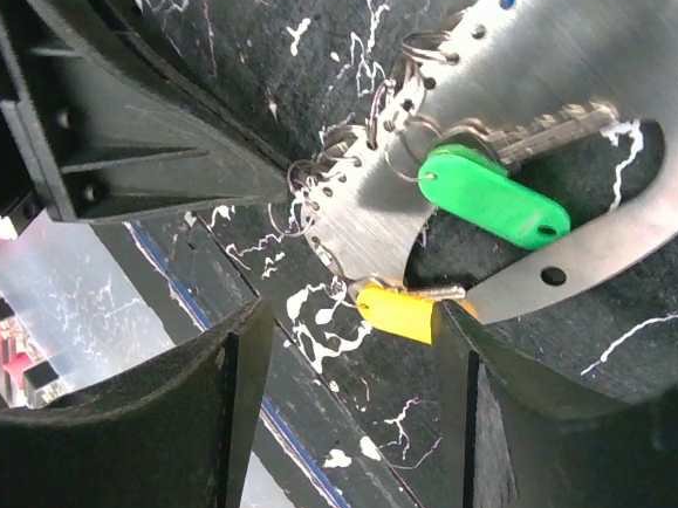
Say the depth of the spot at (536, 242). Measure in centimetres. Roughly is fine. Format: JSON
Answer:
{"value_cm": 16}
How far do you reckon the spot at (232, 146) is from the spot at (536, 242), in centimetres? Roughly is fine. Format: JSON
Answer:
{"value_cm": 11}
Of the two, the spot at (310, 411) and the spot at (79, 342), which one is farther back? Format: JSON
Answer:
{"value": "spot at (79, 342)"}
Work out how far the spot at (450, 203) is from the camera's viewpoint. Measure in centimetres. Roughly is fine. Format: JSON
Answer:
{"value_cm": 16}
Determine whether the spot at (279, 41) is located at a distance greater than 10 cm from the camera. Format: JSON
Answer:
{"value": true}
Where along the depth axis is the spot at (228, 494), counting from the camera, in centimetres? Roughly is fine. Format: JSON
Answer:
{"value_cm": 10}
